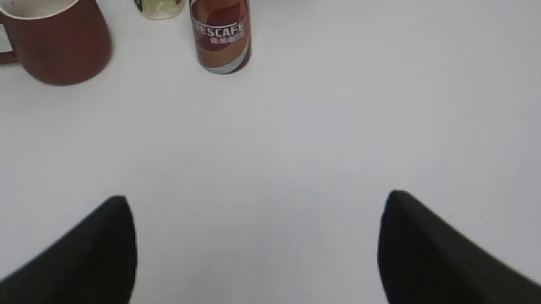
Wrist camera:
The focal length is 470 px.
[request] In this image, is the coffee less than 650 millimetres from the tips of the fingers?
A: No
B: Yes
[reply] B
